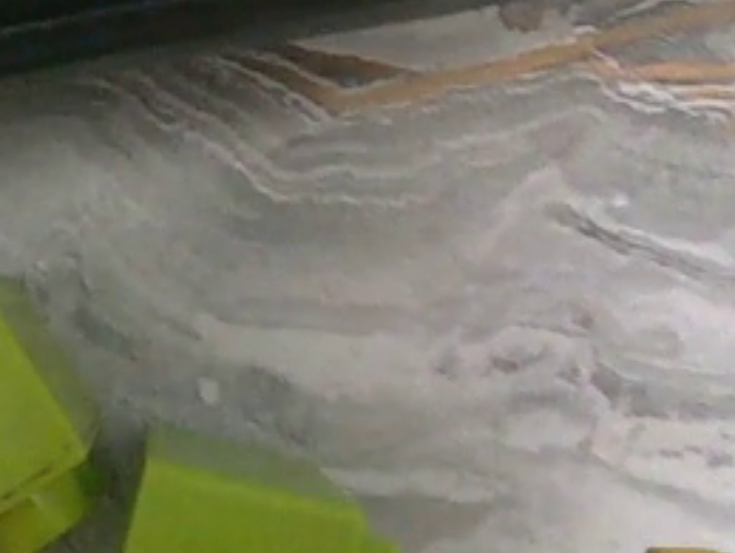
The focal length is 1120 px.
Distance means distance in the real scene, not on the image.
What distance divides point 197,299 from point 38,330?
20 millimetres

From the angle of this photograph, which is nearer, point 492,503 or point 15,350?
point 15,350

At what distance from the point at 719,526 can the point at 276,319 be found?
0.188 feet

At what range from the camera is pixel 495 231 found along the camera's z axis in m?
0.132

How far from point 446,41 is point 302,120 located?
2.0 centimetres

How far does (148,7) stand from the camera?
95 mm

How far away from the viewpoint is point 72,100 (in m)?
0.124

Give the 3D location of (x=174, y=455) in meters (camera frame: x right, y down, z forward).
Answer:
(-0.017, 0.016, 0.100)

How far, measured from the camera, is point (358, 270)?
129 millimetres

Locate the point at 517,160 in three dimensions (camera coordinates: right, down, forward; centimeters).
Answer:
(1.8, -1.4, 13.3)

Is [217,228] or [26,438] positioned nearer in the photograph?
[26,438]

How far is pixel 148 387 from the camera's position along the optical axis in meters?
0.124

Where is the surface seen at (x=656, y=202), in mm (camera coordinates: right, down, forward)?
(34, -9, 136)

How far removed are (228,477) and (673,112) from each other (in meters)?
0.074

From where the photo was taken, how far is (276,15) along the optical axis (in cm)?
9.9

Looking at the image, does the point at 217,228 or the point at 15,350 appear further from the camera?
the point at 217,228

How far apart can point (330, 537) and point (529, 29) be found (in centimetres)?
6.8

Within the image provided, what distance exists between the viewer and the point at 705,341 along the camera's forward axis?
0.449 ft

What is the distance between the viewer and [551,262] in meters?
0.134

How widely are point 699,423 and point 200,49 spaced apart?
0.075 meters

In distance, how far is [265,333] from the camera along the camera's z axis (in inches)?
5.00
